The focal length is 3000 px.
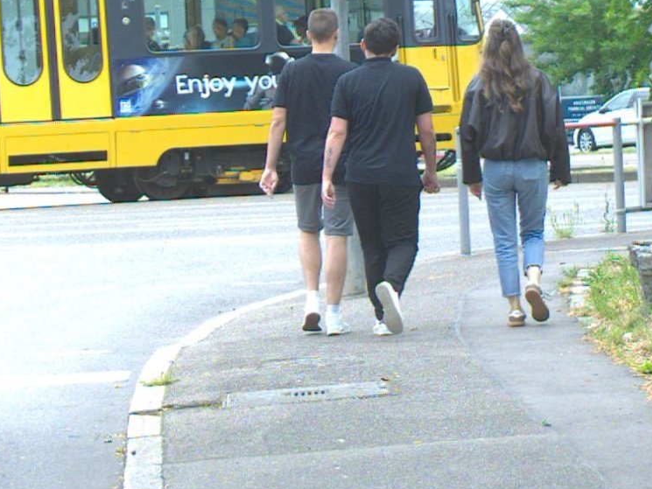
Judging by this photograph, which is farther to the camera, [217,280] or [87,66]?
[87,66]

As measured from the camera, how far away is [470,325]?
1695 centimetres

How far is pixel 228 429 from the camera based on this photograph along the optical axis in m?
12.8

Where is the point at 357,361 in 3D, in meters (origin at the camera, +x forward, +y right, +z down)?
(15.15, 0.16, 0.59)

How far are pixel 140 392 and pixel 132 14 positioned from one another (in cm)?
2067

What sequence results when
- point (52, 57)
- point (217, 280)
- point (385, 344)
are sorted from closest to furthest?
point (385, 344) < point (217, 280) < point (52, 57)

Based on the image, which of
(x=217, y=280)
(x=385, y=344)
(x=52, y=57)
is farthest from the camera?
(x=52, y=57)

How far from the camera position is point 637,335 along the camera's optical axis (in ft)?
50.1

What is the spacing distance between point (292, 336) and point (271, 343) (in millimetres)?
489

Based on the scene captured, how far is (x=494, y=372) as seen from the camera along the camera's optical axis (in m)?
14.4

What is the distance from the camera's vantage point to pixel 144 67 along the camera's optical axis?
35880 millimetres

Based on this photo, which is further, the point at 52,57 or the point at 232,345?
the point at 52,57

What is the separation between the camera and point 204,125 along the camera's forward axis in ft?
119

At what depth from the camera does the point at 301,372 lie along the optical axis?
14.7 meters

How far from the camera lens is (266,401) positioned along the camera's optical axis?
1371cm

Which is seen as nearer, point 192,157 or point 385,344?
point 385,344

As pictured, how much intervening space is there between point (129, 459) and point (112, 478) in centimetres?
63

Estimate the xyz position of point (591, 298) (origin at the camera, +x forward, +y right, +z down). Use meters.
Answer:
(17.82, 1.56, 0.32)

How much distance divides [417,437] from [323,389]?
176 centimetres

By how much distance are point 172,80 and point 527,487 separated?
25.6 metres

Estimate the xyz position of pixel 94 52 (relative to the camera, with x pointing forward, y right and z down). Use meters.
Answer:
(35.64, -2.75, -2.27)

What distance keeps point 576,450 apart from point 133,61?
2467 cm

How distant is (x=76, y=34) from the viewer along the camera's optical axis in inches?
1478
